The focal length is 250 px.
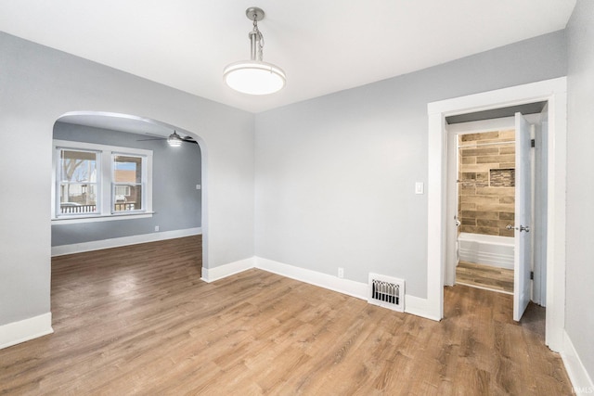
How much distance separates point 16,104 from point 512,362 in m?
4.43

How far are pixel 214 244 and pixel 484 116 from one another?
392cm

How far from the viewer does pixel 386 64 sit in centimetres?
246

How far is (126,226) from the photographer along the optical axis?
5.68 metres

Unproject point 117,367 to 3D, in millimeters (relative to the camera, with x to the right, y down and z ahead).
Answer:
(-1306, 1235, 1794)

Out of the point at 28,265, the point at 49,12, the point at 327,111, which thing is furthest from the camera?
the point at 327,111

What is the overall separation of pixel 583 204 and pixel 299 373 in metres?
2.15

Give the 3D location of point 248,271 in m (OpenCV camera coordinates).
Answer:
(-0.77, 1.16, 3.91)

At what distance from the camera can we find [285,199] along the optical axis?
12.3 ft

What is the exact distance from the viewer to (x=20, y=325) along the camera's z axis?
6.82 feet

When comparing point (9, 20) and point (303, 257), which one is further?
point (303, 257)

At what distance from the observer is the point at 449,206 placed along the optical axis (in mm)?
3377

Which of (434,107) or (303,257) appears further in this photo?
(303,257)

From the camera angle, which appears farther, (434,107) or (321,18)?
(434,107)

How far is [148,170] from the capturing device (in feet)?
19.7

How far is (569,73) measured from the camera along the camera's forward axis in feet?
6.07

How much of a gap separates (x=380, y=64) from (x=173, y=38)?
6.28ft

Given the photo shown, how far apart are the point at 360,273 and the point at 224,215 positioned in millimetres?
2088

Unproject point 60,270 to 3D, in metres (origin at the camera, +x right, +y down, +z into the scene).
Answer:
(-3.71, 1.14, 3.88)

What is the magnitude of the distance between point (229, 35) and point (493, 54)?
7.55 ft

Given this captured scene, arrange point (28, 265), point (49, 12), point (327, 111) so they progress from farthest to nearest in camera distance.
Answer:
point (327, 111) > point (28, 265) > point (49, 12)

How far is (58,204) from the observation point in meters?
4.82

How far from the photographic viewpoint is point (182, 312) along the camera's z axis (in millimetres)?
2631
